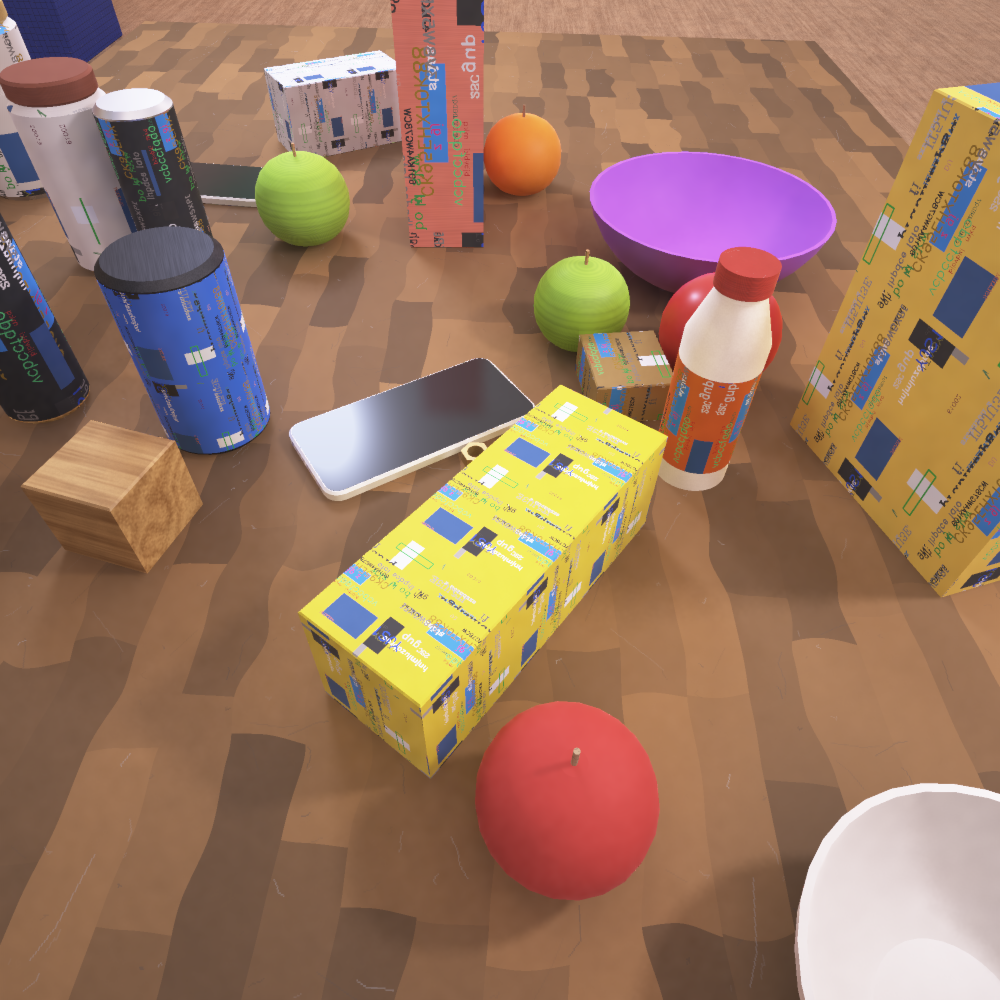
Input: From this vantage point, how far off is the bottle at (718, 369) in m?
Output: 0.366
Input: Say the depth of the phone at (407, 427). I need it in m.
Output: 0.455
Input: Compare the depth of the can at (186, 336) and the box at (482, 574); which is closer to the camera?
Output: box
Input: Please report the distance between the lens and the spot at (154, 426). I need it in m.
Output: 0.463
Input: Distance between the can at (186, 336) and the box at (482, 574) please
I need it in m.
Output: 0.216
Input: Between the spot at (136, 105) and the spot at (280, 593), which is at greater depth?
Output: spot at (136, 105)
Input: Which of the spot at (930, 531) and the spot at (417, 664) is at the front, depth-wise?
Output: spot at (417, 664)
